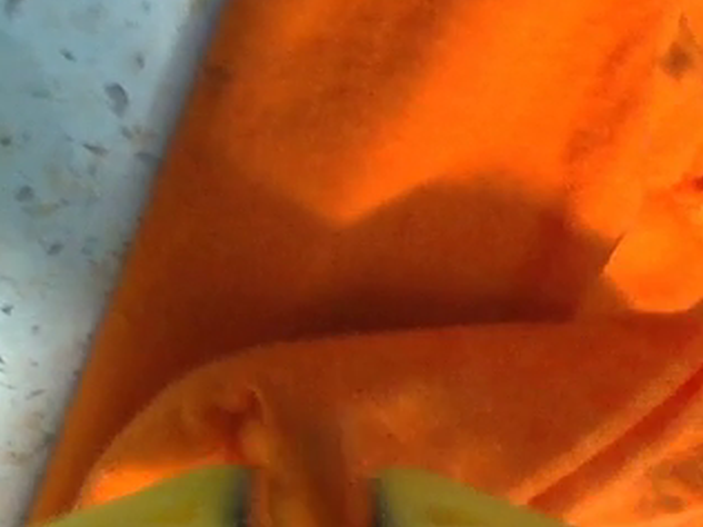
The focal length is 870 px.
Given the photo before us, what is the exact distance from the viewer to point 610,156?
139 millimetres

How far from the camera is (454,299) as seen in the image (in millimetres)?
136

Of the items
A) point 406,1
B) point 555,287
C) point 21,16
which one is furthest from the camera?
point 555,287

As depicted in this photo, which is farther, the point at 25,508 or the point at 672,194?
the point at 672,194

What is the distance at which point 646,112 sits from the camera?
13.8 centimetres

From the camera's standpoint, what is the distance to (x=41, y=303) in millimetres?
104

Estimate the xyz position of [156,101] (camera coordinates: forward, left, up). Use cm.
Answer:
(10.1, 2.3, 1.9)

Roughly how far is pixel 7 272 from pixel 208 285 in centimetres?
2.5

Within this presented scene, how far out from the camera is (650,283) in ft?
0.626

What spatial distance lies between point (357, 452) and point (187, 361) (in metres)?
0.026

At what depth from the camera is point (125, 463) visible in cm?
10.7

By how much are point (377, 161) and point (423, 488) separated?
0.045 m

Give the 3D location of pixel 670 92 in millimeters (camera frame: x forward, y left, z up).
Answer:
(148, -54, 29)

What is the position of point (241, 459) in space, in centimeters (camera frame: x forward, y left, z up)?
(10.5, 1.3, -2.3)

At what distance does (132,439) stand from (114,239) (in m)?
0.025

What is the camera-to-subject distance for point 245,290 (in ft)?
0.373

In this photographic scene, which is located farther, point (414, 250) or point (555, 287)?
point (555, 287)

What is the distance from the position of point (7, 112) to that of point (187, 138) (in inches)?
0.87

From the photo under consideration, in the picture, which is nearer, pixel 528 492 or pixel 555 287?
pixel 528 492

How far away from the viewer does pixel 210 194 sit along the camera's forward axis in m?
0.106

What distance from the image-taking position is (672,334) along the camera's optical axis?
15.5cm

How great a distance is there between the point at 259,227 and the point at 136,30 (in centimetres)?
2.9

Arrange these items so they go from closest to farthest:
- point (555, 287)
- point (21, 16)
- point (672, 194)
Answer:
point (21, 16)
point (555, 287)
point (672, 194)
